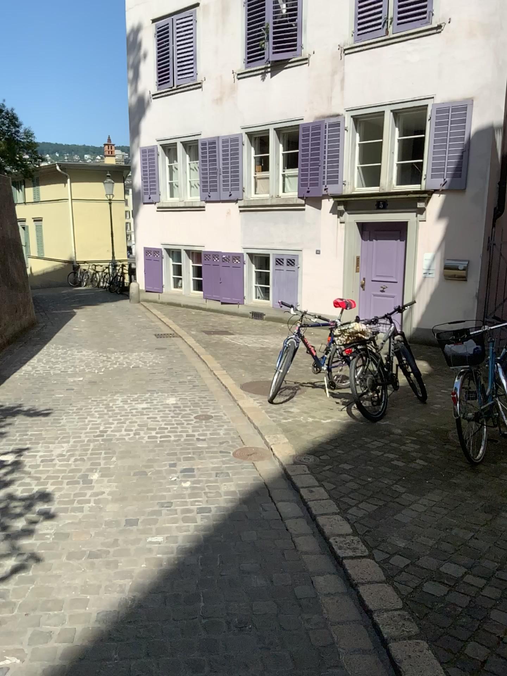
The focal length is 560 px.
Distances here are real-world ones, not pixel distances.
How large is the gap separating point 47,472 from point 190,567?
1550mm

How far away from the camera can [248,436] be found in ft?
15.0

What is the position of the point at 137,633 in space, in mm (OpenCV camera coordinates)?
(-464, 1178, 2234)

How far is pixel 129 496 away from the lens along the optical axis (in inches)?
137

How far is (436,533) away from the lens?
3037 millimetres

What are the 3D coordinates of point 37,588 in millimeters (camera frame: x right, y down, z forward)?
(-968, 1125, 2514)

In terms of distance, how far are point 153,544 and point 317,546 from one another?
0.85 meters

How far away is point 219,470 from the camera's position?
3906mm

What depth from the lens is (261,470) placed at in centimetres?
390

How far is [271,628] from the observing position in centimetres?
229

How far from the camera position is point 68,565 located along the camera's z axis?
2.71 meters

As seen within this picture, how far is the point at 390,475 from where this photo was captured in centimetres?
382

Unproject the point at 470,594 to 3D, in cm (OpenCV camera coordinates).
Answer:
(95, 114, 249)

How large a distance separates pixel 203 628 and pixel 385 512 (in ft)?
4.58

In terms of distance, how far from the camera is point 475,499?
11.4ft
